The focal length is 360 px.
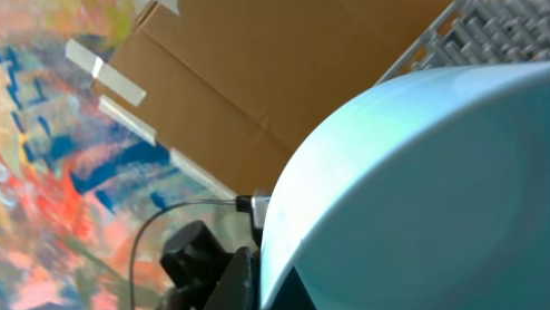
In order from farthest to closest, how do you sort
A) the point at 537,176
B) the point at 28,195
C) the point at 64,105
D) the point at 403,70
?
the point at 28,195, the point at 64,105, the point at 403,70, the point at 537,176

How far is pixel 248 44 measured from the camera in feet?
2.945

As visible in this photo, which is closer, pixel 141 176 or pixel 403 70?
pixel 403 70

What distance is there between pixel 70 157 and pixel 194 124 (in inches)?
14.75

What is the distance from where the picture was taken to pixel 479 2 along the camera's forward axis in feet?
2.338

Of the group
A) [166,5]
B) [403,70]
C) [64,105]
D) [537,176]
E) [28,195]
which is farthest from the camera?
[28,195]

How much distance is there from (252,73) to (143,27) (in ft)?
0.980

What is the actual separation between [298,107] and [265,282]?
903mm

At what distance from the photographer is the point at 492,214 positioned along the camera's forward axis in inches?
5.67

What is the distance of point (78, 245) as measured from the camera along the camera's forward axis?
1.086 meters

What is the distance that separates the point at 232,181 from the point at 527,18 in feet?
2.447

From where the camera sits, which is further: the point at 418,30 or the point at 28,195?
the point at 28,195

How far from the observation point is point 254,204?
43.4 centimetres

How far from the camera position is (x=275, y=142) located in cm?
99.5

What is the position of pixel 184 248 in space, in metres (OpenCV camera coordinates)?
(-0.109, 0.110, 0.428)

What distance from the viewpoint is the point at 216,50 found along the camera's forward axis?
90.2cm

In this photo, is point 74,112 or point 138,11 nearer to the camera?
point 138,11

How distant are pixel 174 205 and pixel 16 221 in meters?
0.485

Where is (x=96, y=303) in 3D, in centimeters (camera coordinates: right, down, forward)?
(-58.7, 48.7, 116.1)

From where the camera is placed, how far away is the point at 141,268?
1.121 metres

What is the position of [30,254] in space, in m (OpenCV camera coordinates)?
(-0.762, 0.311, 1.087)

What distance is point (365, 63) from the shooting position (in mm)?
933

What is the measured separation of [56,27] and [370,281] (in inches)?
39.98
